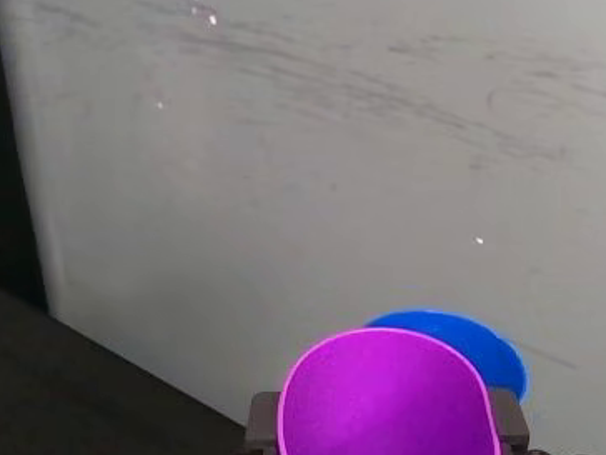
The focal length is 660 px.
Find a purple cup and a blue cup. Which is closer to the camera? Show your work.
Purple cup: at (387, 430), depth: about 17.6 cm
Blue cup: at (493, 355), depth: about 24.5 cm
Compare the depths: 17.6 < 24.5
Closer: purple cup
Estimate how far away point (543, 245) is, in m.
0.557
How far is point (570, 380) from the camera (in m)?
0.589
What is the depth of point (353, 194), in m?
0.651
